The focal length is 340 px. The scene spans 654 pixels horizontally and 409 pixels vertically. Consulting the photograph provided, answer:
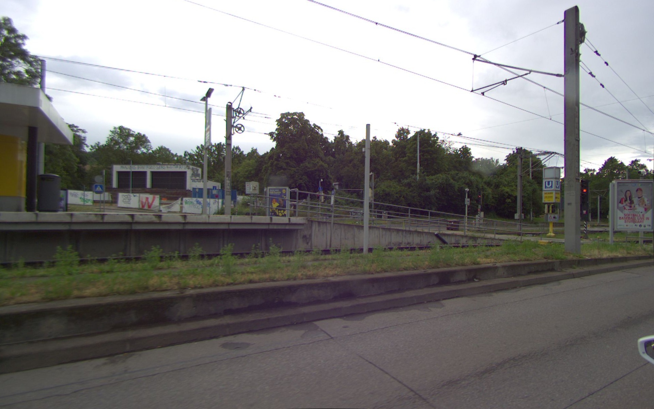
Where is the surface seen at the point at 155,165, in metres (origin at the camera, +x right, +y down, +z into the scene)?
(-32.03, -7.27, 61.83)

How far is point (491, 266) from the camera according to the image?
7187 mm

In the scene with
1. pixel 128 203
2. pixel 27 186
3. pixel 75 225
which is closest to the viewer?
pixel 75 225

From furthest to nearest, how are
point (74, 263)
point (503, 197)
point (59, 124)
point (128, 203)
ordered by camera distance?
point (503, 197), point (128, 203), point (59, 124), point (74, 263)

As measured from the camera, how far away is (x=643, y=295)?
6.25m

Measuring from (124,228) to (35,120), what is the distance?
3744 mm

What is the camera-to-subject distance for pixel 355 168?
173 ft

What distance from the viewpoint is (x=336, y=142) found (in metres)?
62.3

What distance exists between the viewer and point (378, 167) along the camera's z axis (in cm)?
5468

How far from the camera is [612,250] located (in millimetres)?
10709

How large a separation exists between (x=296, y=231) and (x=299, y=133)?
29.9 m

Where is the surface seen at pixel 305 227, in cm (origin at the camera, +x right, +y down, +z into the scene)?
(-82, 68, 1151)

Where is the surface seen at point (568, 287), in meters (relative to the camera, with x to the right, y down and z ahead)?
(4.84, 1.56, 6.80)

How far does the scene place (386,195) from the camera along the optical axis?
38.3 m

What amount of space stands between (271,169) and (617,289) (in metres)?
33.0

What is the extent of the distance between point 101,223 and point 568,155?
12.9 m

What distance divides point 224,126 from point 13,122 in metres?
10.8

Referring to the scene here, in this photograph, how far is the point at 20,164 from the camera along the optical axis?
9440 mm

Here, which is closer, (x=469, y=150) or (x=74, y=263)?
(x=74, y=263)

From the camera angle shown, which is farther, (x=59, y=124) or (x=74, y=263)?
(x=59, y=124)

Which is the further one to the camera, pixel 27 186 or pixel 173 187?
pixel 173 187

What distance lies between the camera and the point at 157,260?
215 inches

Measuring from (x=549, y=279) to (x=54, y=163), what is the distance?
40988mm
